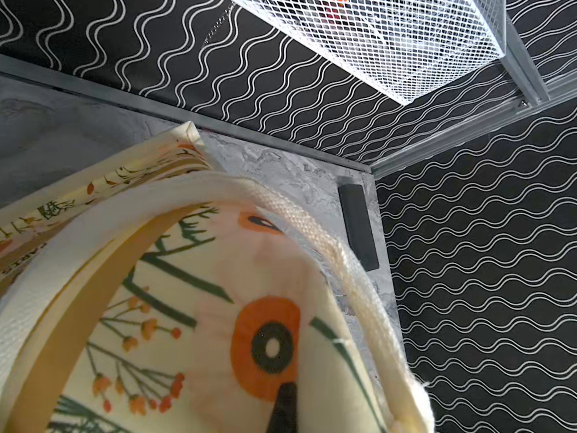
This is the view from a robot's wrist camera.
<question>Please determine whether pixel [487, 261] is closer to the camera than pixel [487, 70]. Return a boolean.</question>
<answer>false</answer>
<question>Which object has the greater depth, pixel [317, 8] or pixel [325, 124]?</question>
<answer>pixel [325, 124]</answer>
<question>What depth would a depth sensor at the camera report for pixel [339, 83]?</question>
<answer>55.3cm</answer>
<question>Camera distance of pixel [368, 125]?</question>
<answer>70.0cm</answer>
<question>How far does the camera sit from pixel [504, 176]?</question>
<answer>68.0cm</answer>
